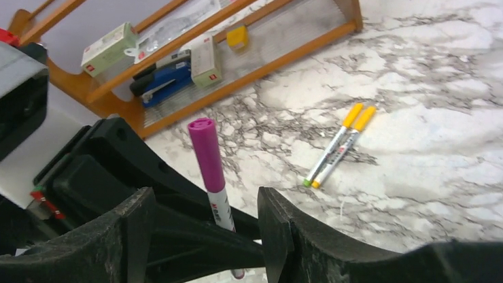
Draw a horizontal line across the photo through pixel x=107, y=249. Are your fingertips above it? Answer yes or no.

Yes.

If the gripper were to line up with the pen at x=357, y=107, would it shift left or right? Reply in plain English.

To line up with the pen at x=357, y=107, the gripper must shift right.

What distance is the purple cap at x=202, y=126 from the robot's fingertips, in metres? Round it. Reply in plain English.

Distance from the claw tips to the purple cap at x=202, y=126 is estimated at 0.04m.

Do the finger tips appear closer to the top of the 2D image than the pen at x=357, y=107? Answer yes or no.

No.

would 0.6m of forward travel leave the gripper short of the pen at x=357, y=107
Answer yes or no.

No.

